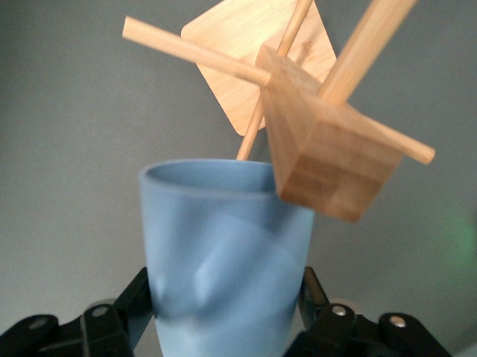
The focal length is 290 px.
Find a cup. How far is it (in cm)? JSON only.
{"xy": [226, 245], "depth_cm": 10.7}
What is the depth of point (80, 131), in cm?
43.6
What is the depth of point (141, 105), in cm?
41.6
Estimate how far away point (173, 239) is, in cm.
11.2
